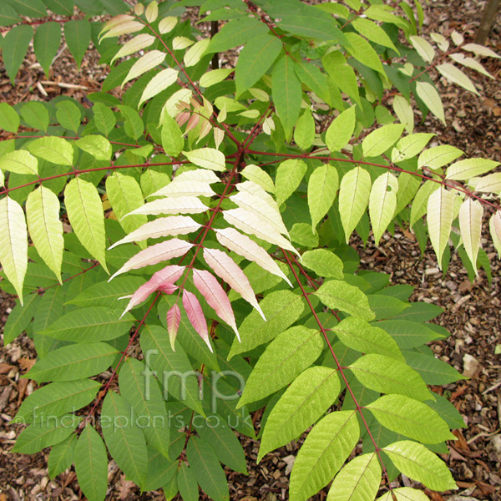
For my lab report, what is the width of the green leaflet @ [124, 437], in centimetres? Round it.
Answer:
about 4 centimetres
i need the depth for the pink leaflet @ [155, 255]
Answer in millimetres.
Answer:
about 521 millimetres
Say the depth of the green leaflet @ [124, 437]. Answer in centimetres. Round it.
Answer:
about 59 centimetres
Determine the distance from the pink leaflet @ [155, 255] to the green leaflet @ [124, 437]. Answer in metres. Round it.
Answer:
about 0.20 metres
